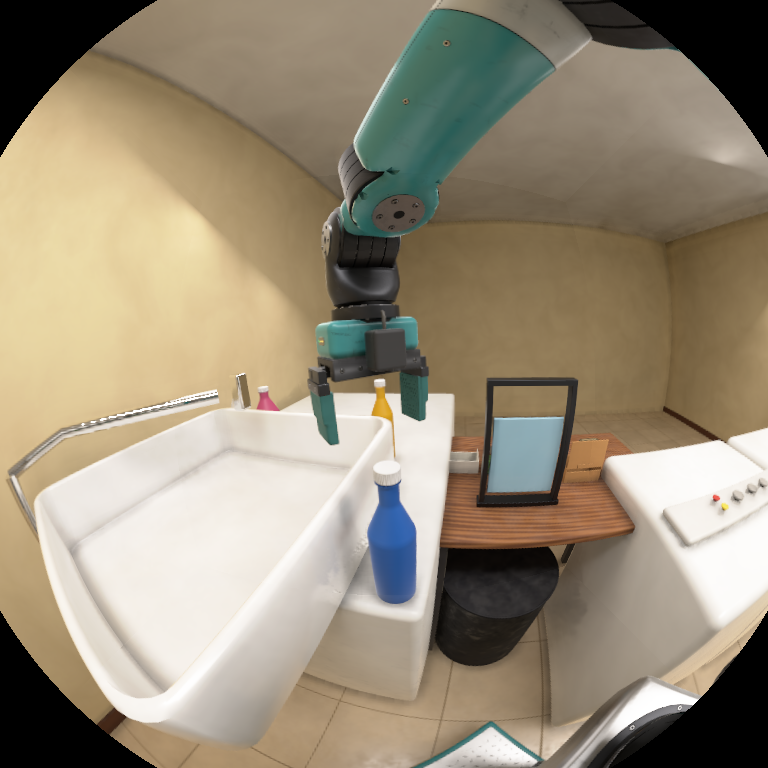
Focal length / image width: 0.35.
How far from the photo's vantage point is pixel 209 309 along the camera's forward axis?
3.277ft

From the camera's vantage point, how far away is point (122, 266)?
55.2cm

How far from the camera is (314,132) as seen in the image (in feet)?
3.701

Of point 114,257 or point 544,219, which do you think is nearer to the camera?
point 114,257

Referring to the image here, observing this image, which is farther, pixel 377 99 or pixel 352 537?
pixel 352 537

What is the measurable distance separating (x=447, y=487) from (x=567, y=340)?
3167mm

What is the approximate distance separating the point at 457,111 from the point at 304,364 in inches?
71.60

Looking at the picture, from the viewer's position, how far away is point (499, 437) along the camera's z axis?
23.22 inches

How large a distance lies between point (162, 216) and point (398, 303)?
2942 mm

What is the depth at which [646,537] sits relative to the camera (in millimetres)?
329

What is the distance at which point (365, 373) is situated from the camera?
0.247 metres

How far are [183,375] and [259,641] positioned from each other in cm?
104.8

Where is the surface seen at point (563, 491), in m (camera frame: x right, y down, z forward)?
(0.515, 0.309, 0.609)

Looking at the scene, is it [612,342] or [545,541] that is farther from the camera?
[612,342]

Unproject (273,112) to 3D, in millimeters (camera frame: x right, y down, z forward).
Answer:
(-617, -1516, 853)

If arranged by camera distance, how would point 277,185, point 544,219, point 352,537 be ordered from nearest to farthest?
point 352,537 < point 277,185 < point 544,219

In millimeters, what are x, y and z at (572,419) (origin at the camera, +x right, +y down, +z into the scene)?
(438, 83, 515)

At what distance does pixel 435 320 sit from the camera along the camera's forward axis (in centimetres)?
329.9

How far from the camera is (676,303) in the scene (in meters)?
2.063

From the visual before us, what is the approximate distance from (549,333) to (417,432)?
2.870 metres

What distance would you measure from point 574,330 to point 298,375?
10.735 ft

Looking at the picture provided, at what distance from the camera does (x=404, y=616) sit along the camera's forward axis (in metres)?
0.303

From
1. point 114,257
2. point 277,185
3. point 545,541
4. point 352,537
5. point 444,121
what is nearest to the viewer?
point 444,121
